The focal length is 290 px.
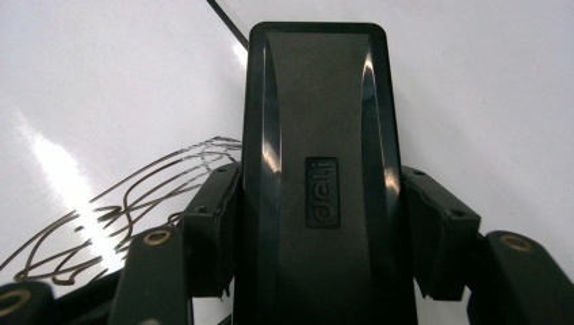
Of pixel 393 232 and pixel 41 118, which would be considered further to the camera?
pixel 41 118

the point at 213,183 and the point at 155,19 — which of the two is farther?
the point at 155,19

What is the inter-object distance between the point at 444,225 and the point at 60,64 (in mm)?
159

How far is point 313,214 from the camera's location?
0.248 feet

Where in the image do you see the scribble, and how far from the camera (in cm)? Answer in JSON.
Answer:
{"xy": [136, 203], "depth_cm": 11.2}

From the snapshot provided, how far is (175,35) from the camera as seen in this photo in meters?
0.136

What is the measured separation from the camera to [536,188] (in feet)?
0.418

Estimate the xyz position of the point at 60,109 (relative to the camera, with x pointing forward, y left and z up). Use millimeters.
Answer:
(122, 94, 23)

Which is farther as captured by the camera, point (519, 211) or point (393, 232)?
point (519, 211)

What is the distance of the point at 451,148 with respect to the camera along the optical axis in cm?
13.0

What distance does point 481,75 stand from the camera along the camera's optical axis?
0.470 ft

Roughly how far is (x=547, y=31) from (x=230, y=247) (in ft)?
0.637

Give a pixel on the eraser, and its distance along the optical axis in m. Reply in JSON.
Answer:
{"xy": [318, 156], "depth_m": 0.080}

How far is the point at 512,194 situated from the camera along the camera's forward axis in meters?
0.126

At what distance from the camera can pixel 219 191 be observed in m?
0.073

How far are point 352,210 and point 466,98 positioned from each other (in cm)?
10.2

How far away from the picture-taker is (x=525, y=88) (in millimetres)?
142

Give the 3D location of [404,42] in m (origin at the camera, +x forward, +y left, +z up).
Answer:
(0.146, -0.059, 0.060)

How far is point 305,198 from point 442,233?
33mm
